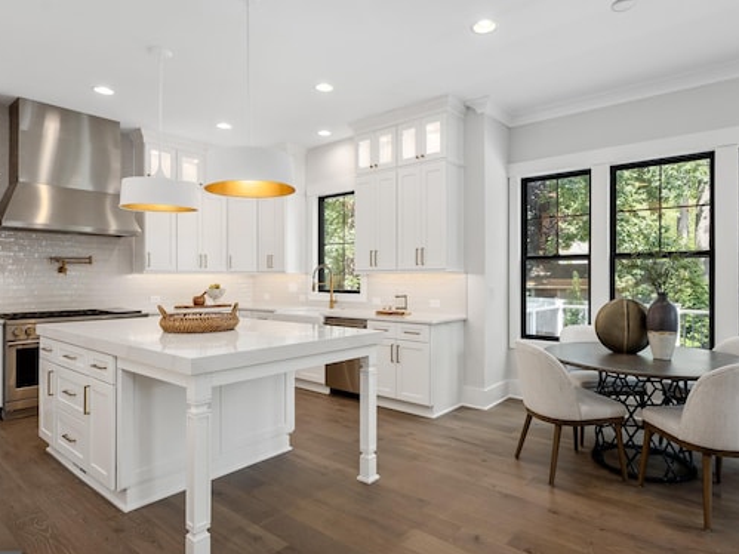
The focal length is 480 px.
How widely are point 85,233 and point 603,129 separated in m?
5.36

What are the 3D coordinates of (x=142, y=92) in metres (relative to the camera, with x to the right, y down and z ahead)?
(-2.06, -1.69, 4.43)

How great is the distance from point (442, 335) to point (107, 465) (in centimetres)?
277

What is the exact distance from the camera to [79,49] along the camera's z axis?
11.8ft

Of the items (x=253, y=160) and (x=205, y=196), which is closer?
(x=253, y=160)

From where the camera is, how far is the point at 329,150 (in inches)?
238

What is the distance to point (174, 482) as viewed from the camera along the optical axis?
2.88 m

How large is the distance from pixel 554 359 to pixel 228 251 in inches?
179

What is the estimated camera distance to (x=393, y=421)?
13.9 feet

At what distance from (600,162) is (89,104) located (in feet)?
16.2

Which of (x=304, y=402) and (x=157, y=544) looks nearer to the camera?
(x=157, y=544)

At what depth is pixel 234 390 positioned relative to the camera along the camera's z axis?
309 cm

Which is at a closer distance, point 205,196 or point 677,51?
point 677,51

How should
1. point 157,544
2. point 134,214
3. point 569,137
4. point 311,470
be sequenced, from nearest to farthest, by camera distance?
point 157,544
point 311,470
point 569,137
point 134,214

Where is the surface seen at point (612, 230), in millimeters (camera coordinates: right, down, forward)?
(2284, -439, 4357)

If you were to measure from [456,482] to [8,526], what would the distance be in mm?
2413

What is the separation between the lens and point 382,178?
497cm

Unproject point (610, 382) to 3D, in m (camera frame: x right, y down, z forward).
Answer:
(1.87, 0.82, 3.60)

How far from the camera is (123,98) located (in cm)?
458

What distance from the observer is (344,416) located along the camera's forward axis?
437 cm

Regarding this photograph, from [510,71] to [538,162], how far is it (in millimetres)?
1150

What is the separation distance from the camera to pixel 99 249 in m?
5.51

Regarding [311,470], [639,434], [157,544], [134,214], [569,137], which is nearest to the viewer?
[157,544]
